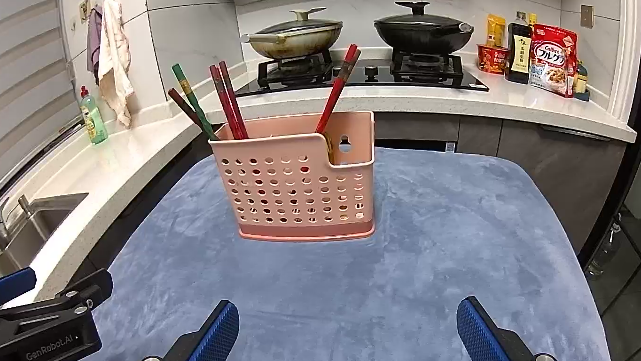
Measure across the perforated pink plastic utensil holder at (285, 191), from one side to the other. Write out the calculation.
Actual size ~ 16.0 cm
Edges: (290, 115), (297, 241)
Apparent size = sqrt((297 - 290)**2 + (241 - 115)**2) = 126 px
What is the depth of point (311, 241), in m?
0.373
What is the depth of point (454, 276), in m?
0.316
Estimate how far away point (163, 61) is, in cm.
62.7
